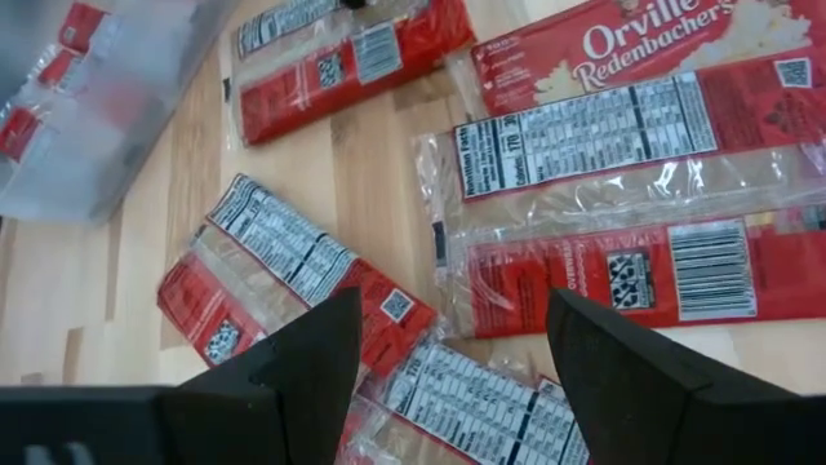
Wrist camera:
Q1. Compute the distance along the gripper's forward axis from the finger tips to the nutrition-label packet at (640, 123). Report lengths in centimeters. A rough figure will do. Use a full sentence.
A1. The gripper's remaining advance to be level with the nutrition-label packet at (640, 123) is 9 cm.

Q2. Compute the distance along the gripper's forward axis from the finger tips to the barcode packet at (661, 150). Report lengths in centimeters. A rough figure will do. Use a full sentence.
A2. The gripper's remaining advance to be level with the barcode packet at (661, 150) is 8 cm.

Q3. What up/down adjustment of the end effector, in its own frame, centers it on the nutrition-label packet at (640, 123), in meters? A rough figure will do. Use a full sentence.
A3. The TCP, moving up or down in gripper coordinates to center on the nutrition-label packet at (640, 123), needs to go 0.04 m up.

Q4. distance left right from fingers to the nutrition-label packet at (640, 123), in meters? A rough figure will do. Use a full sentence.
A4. The side-to-side move that centers the gripper on the nutrition-label packet at (640, 123) is 0.09 m to the right.

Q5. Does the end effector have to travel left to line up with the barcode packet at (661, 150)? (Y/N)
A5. N

